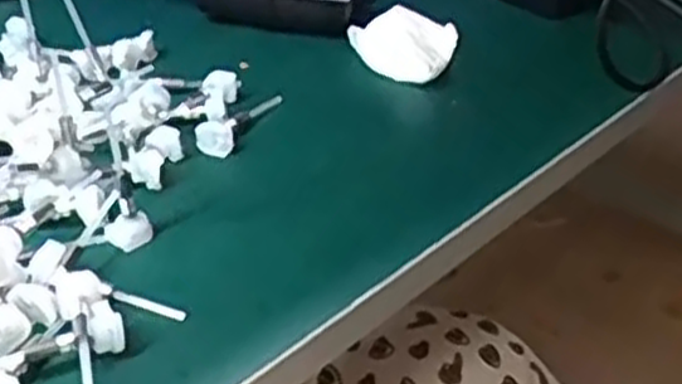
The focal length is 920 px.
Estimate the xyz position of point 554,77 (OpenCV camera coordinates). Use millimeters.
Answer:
(118, -63, 506)

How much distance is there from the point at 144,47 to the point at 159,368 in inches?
10.17

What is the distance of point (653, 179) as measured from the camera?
4.014 ft

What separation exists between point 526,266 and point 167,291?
1018 mm

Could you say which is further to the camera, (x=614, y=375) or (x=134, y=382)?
(x=614, y=375)

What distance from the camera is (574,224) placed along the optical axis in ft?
4.454

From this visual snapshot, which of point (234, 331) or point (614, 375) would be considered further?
point (614, 375)

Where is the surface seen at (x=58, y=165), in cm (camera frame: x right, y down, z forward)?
(-12.9, -1.2, 42.6)

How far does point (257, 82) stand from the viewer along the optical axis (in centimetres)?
53.6

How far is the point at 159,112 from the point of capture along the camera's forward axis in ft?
1.599

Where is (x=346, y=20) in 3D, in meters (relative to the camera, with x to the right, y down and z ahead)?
(0.003, -0.105, 0.564)

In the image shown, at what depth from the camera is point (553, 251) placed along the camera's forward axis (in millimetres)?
1342

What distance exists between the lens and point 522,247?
52.16 inches

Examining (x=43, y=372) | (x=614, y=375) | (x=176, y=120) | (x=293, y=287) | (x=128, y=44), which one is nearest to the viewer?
(x=43, y=372)

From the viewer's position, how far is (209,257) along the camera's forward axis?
0.391 m

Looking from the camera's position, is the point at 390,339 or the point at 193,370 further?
the point at 390,339

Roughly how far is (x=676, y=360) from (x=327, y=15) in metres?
0.887

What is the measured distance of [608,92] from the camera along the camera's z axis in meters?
0.476

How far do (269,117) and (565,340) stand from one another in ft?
2.973

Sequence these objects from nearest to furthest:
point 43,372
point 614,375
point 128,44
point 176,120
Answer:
1. point 43,372
2. point 176,120
3. point 128,44
4. point 614,375

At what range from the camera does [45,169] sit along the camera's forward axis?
0.423m

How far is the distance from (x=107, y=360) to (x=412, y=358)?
263 mm

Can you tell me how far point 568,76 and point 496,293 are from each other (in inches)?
33.59
